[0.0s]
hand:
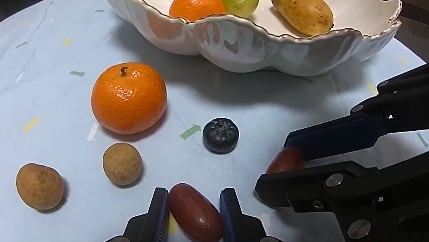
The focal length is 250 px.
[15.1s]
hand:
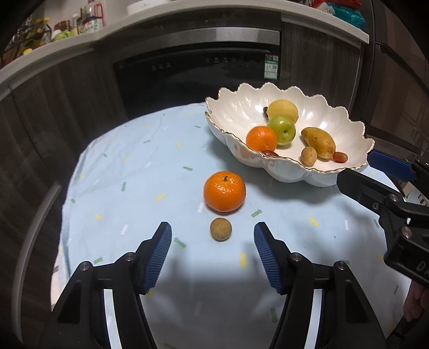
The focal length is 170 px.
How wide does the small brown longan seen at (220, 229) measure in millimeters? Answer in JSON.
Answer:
{"answer_mm": 21}
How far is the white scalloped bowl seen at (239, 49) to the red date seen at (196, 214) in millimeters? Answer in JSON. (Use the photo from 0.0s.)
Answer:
{"answer_mm": 86}
